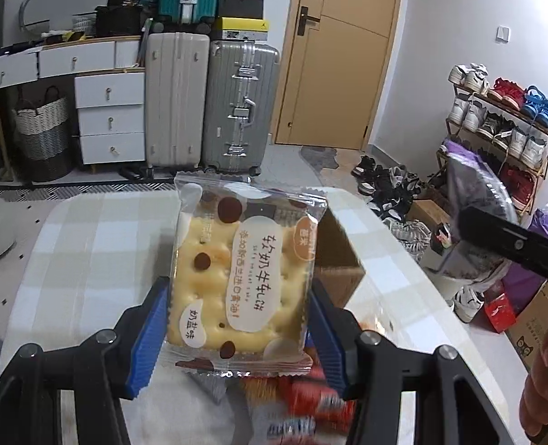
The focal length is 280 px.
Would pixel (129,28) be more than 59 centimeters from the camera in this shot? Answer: yes
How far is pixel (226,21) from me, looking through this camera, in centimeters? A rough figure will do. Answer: around 142 centimeters
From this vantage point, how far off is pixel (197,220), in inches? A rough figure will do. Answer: around 4 inches
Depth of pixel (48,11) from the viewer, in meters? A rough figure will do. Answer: around 1.00 meters
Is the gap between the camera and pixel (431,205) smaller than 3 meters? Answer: yes
